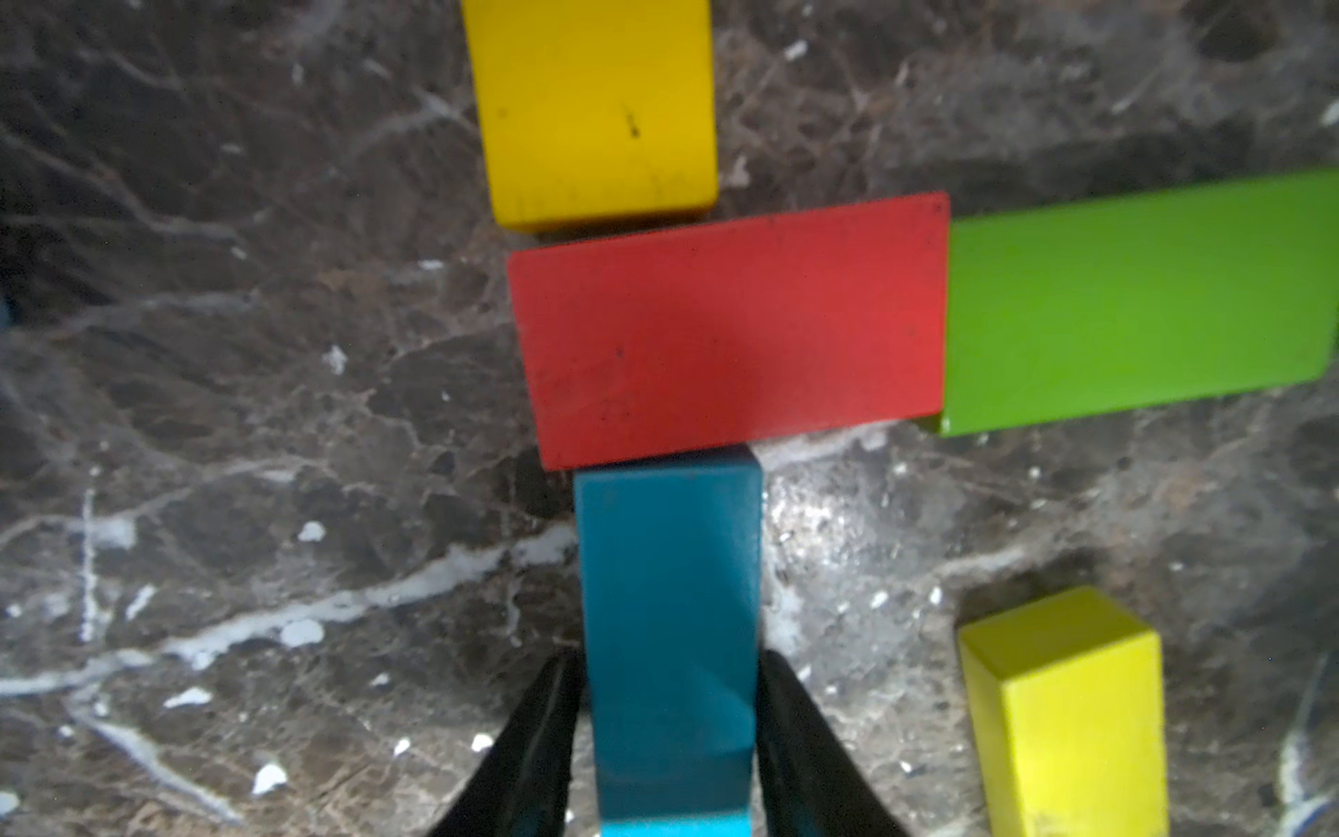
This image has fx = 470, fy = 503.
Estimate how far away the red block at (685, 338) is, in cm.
6.4
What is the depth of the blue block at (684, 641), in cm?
7.7
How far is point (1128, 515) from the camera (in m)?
0.090
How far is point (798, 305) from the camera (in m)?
0.064
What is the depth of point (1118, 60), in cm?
7.2
